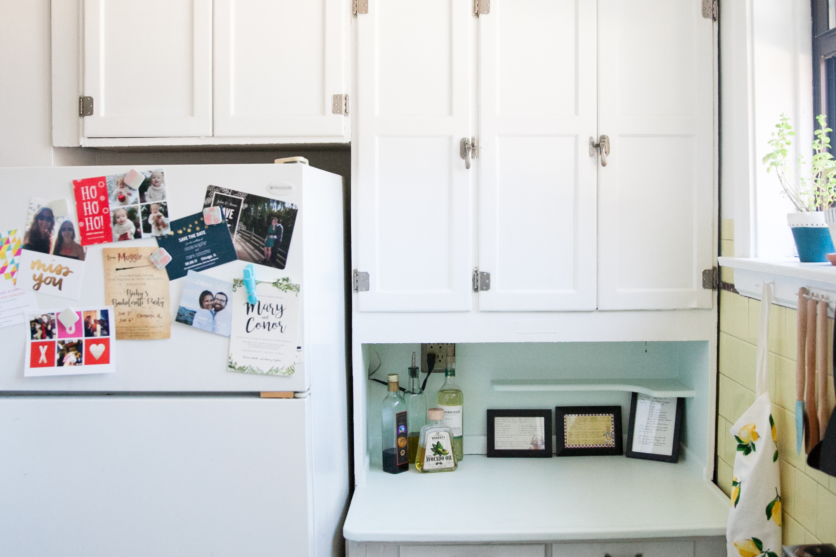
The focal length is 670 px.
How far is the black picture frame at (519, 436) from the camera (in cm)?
227.9
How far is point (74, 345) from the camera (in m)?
1.541
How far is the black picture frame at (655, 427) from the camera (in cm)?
223.8
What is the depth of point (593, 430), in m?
2.275
